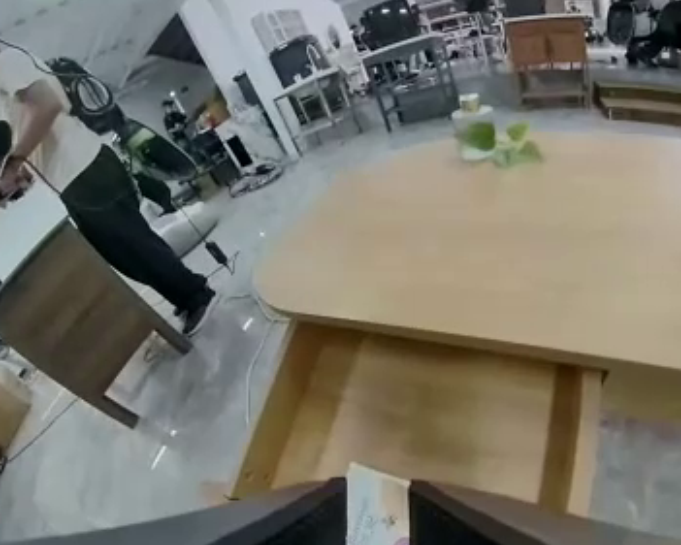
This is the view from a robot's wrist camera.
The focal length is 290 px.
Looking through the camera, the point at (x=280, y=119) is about 11.9 feet away.
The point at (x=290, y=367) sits 1.2 feet from the camera.
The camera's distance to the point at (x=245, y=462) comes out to 1.0 feet.
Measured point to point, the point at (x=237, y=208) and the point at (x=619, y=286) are 10.5 feet apart.
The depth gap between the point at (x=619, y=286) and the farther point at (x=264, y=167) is 10.8 feet.
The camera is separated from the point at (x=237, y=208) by 10.0 feet.
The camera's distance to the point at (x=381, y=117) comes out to 11.2 feet.
